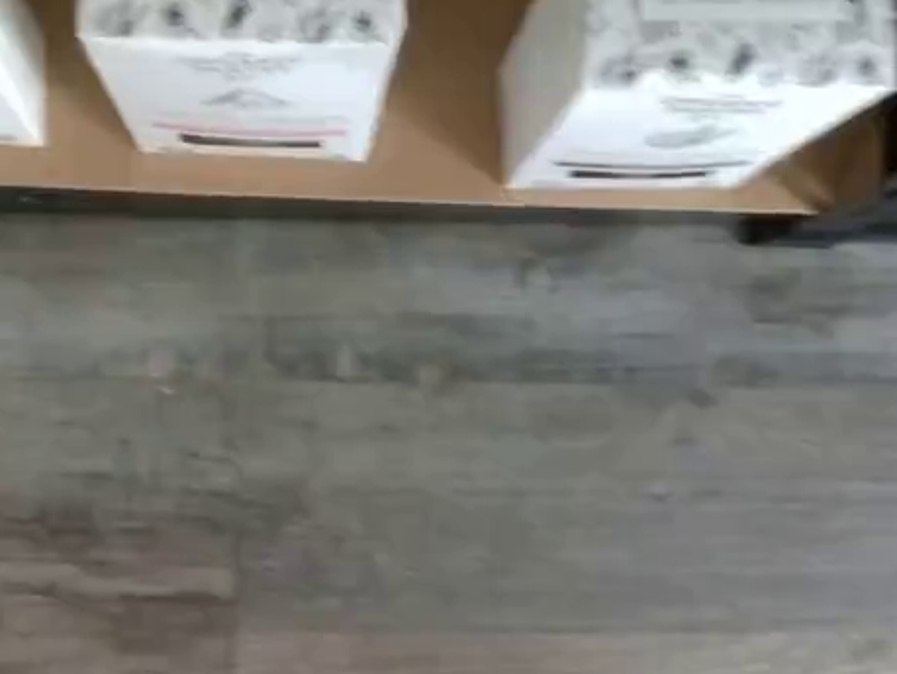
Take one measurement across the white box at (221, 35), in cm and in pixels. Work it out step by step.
Real size ≈ 12.0 cm
Edge pixels: (81, 35), (402, 35)
Size in pixels = 402 - 81 = 321 px
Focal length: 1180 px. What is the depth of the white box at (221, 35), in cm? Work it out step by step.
Depth = focal length * real size / size in pixels = 1180 * 12.0 / 321 = 44.1 cm
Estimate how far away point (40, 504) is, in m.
0.680
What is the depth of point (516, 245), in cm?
70.0
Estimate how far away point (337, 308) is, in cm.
69.3
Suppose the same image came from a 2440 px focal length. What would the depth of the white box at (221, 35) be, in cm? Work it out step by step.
Depth = focal length * real size / size in pixels = 2440 * 12.0 / 321 = 91.2 cm
